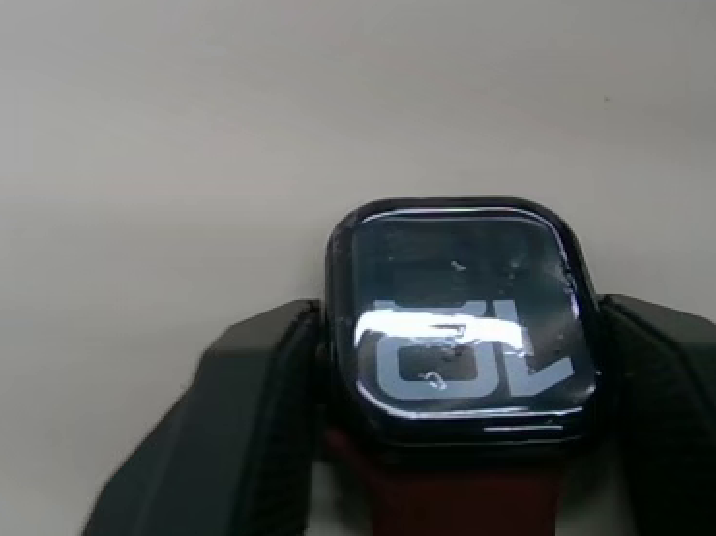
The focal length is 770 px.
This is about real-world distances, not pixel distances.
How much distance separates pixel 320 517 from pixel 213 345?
0.076ft

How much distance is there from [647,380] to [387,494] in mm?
31

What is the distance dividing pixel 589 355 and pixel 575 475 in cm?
1.5

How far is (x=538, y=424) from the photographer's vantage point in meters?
0.082

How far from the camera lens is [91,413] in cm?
9.7

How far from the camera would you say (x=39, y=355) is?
0.101 metres

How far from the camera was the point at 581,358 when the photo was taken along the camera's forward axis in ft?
0.281

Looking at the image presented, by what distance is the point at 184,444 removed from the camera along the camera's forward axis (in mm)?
65

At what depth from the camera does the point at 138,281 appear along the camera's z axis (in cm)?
10.7

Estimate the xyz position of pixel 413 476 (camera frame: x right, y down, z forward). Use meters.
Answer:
(0.006, 0.023, 0.084)

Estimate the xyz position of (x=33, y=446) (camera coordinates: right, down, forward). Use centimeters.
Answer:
(-4.0, 2.2, 9.4)

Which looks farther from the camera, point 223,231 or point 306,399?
point 223,231

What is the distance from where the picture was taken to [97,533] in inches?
2.41

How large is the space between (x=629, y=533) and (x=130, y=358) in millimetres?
66

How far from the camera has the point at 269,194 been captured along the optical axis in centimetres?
11.5

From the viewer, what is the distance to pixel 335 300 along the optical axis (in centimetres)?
9.2

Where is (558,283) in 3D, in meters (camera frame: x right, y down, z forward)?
(0.024, 0.002, 0.092)

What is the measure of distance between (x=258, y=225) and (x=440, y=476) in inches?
1.86

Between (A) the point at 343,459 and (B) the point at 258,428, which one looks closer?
(B) the point at 258,428

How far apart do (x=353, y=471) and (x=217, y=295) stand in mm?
33
